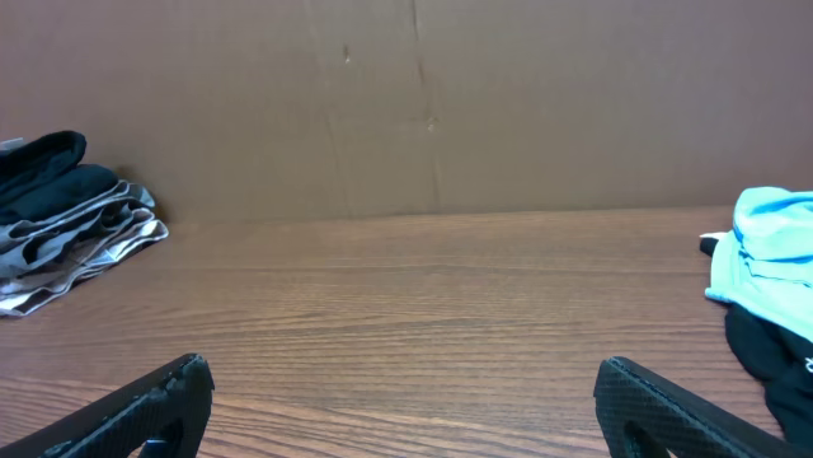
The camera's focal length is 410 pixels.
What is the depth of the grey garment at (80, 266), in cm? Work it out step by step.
Actual size ≈ 4.7 cm
Edge pixels: (71, 250), (87, 279)
Size in the image = √((87 - 71)² + (279 - 250)²) = 33 px
Distance = focal length · actual size / size in the image = 410 · 4.7 / 33 = 58.4 cm
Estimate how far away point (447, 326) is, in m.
0.40
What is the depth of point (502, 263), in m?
0.49
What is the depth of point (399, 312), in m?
0.43
